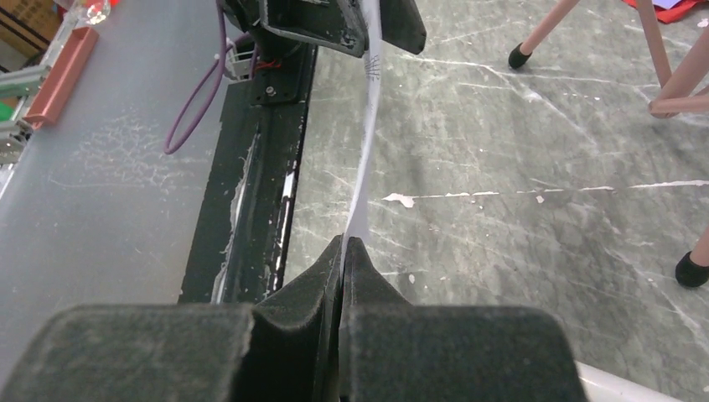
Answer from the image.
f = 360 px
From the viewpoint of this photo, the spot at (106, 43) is 67.1 cm away.
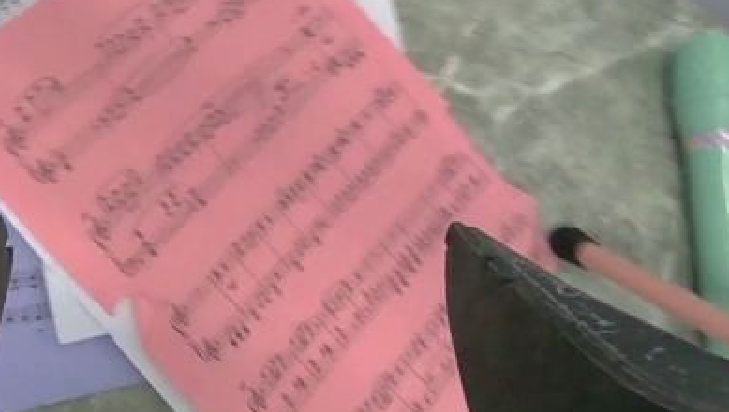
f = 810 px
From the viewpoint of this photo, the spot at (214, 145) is 39.7 cm away.
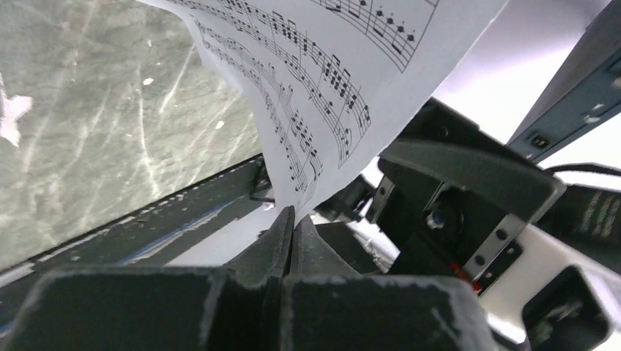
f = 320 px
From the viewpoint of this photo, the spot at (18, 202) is 20.7 cm away.
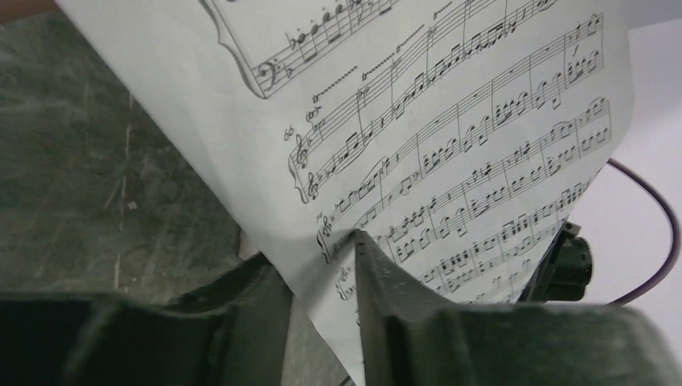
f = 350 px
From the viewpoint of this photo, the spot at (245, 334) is 6.4 cm away.
